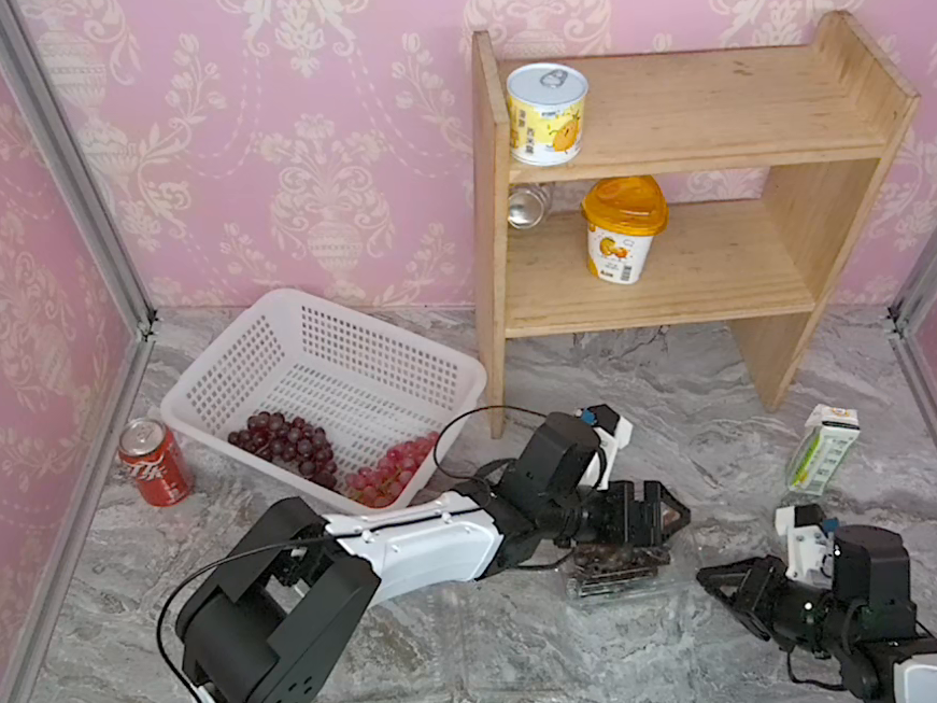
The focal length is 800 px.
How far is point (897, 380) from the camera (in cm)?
115.5
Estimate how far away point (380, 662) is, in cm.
88.9
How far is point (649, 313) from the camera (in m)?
0.94
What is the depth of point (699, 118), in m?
0.81
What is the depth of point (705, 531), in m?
0.99
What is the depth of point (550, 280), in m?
0.98
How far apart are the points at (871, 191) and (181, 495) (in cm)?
87.5
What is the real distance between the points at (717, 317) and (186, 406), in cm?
66.7
